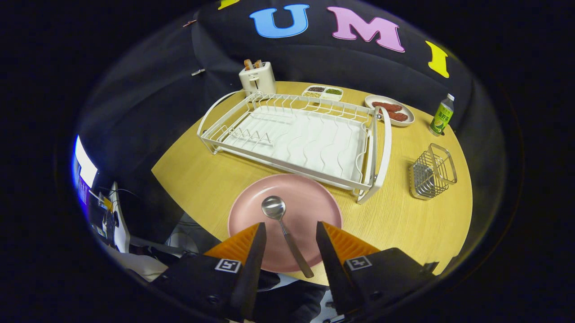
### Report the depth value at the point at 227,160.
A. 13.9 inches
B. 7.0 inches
A

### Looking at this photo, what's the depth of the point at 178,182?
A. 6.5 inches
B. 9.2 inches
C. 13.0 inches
C

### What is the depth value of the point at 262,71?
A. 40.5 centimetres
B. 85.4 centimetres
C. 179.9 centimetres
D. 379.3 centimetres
A

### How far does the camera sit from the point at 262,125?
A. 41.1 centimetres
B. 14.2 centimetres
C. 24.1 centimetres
A

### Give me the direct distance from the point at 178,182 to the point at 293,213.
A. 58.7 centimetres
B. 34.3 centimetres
B

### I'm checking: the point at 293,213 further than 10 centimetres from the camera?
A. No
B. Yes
B

